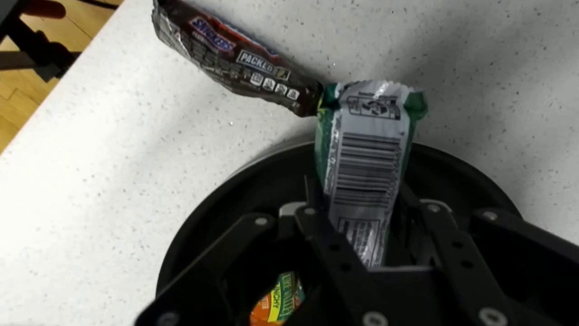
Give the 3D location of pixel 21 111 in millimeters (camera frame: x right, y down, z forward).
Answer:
(-890, -157, 1087)

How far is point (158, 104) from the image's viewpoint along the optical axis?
247 millimetres

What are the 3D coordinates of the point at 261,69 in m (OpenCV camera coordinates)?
(-0.020, -0.058, 0.214)

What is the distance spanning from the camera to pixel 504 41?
24.4cm

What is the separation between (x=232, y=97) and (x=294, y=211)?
143 mm

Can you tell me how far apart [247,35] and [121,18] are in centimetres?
8.6

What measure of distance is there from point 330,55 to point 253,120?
75 millimetres

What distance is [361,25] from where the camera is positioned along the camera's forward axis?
23.5cm

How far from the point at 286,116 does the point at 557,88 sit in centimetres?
21.2

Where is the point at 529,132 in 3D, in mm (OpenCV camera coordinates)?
(193, -22, 268)

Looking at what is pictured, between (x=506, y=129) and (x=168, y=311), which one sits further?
(x=506, y=129)

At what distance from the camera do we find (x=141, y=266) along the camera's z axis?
0.292 meters

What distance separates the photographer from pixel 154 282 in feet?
0.979

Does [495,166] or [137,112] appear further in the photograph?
[495,166]

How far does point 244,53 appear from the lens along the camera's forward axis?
21.8 centimetres

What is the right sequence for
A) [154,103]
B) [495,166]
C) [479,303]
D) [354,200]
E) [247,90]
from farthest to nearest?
[495,166]
[154,103]
[247,90]
[354,200]
[479,303]

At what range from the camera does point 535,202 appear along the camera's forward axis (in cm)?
29.0

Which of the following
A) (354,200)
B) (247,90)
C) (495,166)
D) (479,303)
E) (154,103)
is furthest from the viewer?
(495,166)

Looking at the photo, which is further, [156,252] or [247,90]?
[156,252]

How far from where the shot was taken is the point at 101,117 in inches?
9.77

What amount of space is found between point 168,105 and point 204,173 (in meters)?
0.059

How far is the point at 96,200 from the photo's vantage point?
0.270 meters

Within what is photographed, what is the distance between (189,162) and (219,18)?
0.361 ft
